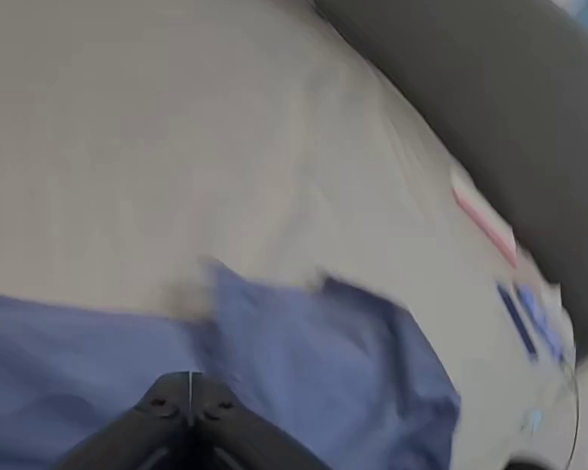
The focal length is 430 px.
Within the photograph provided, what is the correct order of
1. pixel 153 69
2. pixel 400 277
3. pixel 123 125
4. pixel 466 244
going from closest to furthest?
pixel 123 125 < pixel 153 69 < pixel 400 277 < pixel 466 244

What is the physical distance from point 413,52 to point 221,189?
1.072 m

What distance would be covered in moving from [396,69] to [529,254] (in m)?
0.660

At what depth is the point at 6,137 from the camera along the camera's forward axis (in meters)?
0.235

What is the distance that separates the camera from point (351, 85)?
2.971 feet

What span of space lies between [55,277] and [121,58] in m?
0.280

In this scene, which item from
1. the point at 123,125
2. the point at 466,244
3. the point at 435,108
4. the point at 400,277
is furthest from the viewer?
the point at 435,108

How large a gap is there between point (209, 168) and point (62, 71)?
0.157 m

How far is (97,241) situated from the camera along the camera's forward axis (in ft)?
0.788

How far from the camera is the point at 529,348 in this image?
0.638 metres

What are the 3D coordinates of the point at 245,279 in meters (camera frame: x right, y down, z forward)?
(-0.034, 0.032, 0.309)

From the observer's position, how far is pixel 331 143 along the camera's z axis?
1.949 ft

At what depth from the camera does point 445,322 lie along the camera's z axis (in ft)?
1.597

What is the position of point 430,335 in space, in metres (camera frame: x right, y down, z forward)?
(0.146, 0.106, 0.441)

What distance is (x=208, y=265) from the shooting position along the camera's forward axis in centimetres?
29.1

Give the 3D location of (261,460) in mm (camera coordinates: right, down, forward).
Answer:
(-4, 42, 74)

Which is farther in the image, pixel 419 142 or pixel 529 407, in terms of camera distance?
pixel 419 142

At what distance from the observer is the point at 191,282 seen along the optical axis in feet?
0.894

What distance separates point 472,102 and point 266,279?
0.985 metres

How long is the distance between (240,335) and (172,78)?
30.4 centimetres

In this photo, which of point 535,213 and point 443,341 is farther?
point 535,213

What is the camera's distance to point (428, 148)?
100.8cm

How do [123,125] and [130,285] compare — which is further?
[123,125]
